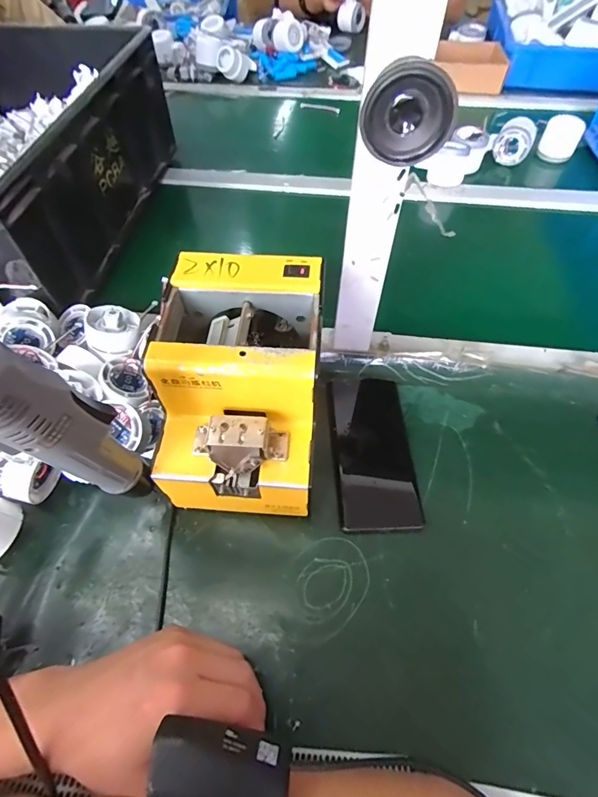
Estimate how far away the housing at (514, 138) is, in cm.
70.0
